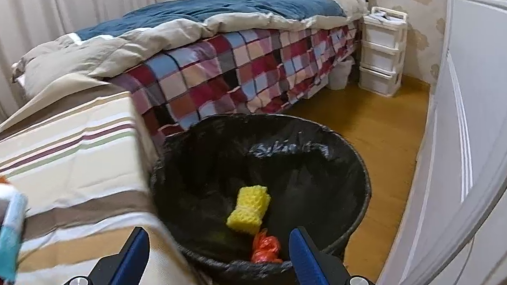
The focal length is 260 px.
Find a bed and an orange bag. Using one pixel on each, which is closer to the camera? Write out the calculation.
Bed: pixel (241, 62), depth: about 76.8 cm
Orange bag: pixel (265, 248), depth: about 34.5 cm
Compare the depths: 34.5 < 76.8
Closer to the camera: orange bag
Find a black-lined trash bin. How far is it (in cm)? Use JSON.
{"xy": [356, 164], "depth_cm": 30.2}
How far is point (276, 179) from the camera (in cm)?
40.5
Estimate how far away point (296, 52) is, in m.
0.982
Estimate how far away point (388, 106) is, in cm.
141.6
